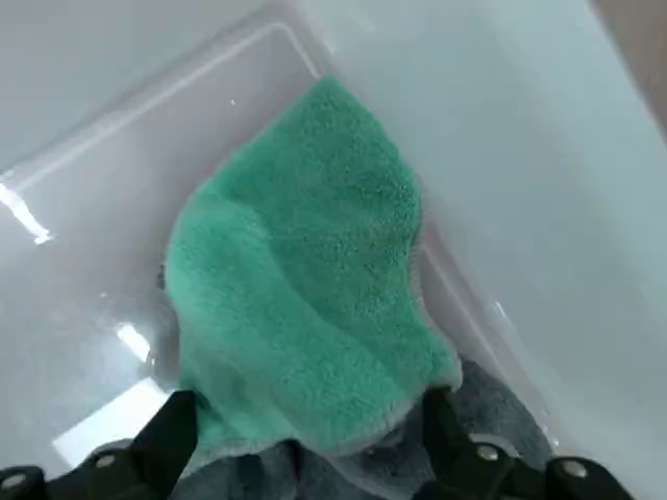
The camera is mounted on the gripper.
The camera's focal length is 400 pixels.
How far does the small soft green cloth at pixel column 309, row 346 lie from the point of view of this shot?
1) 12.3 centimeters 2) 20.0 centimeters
1
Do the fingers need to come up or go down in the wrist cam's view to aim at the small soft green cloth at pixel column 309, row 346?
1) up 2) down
1
